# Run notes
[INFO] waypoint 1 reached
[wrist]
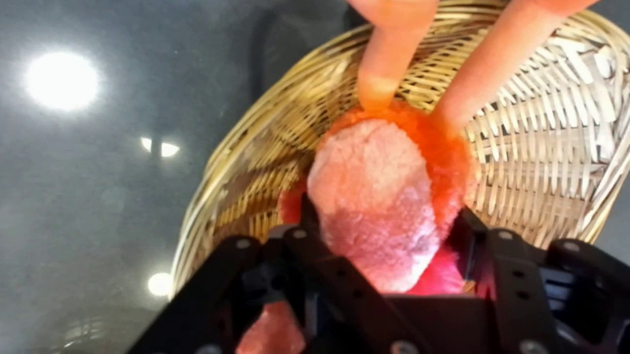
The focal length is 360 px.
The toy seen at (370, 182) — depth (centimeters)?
approx. 13.3 centimetres
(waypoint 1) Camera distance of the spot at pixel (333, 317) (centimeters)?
approx. 8.5 centimetres
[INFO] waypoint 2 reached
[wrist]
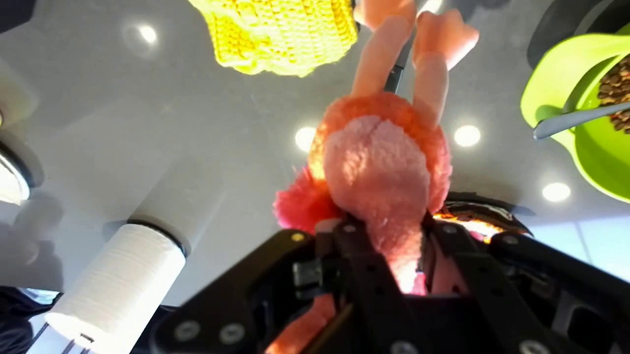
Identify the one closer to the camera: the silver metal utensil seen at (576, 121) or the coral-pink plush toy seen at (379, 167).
the coral-pink plush toy
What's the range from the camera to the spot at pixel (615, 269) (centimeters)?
approx. 51.0 centimetres
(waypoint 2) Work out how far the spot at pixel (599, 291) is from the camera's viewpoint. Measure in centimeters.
approx. 9.6 centimetres
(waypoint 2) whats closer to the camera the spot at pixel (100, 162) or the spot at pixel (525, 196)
the spot at pixel (525, 196)
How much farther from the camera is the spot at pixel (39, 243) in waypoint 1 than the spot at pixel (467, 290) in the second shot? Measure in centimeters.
9.9 centimetres
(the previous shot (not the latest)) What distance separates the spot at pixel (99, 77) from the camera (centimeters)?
approx. 17.1 centimetres
